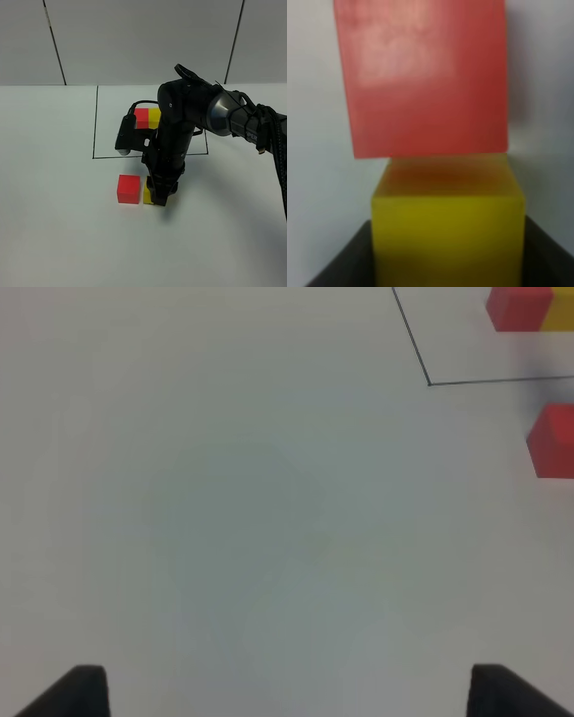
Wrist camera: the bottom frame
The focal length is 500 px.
Q: How far forward must the end effector still travel before its fingertips draw even with the red cube at [564, 439]? Answer in a sentence.
A: Projected onto the approach axis, the distance from the fingertips to the red cube at [564, 439] comes to 183 mm.
Q: What would it take, sideways and vertically, for the arm to point at the red cube at [564, 439]? Answer in a sentence.
A: The gripper is lined up with the red cube at [564, 439] once it moves 163 mm to the right and 13 mm up.
